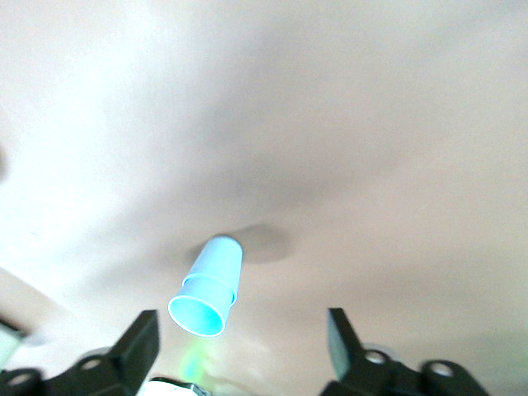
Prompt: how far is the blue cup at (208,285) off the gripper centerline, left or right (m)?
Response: I'd say 0.059 m left.

